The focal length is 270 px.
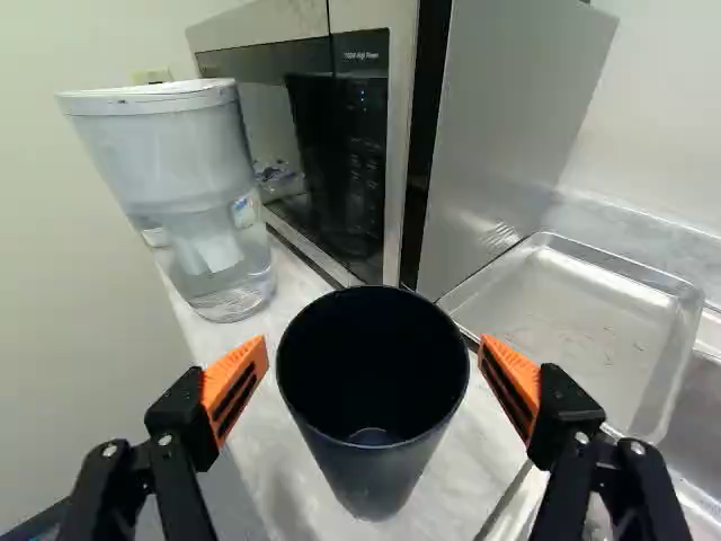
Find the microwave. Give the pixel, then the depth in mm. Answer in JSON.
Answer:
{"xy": [339, 135], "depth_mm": 238}

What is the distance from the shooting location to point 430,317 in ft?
0.485

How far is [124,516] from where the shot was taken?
0.093m

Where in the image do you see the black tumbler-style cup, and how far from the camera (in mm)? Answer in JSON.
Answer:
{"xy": [374, 464], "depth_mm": 103}

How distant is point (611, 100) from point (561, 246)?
223 mm

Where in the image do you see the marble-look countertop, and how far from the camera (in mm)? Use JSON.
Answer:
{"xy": [261, 426], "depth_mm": 261}

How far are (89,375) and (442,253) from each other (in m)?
0.904

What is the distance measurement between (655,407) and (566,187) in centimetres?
36.9

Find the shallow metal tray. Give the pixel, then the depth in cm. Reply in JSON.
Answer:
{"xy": [575, 321], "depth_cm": 34.2}

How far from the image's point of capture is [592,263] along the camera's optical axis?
43.4cm

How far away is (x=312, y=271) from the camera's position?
1.430 ft

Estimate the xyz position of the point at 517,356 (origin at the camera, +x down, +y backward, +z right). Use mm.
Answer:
(42, -149, 82)

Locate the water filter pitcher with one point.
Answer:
(186, 186)

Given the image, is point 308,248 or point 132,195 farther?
point 308,248

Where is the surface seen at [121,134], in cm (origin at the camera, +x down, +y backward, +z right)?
(-11.1, -19.5, -18.8)

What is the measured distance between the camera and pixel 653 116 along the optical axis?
0.356 metres

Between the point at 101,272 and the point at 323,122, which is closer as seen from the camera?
the point at 323,122

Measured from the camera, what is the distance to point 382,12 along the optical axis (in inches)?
6.19

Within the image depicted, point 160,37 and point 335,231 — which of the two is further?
point 160,37

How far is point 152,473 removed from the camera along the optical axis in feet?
0.299

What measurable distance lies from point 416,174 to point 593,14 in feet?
0.911

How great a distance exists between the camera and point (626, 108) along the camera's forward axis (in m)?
0.374
